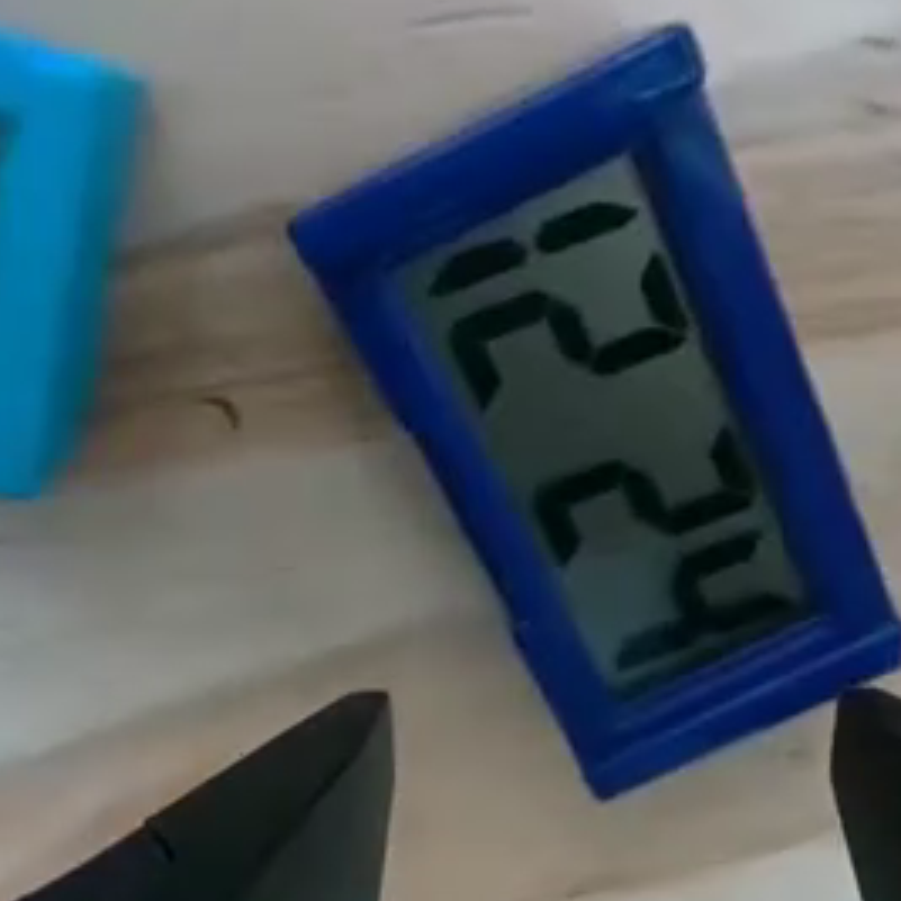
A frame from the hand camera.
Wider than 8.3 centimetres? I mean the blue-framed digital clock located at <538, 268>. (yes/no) no
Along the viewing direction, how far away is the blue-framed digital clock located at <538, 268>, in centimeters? That's 9.5 centimetres.
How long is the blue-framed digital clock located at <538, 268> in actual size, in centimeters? 6.3 centimetres.
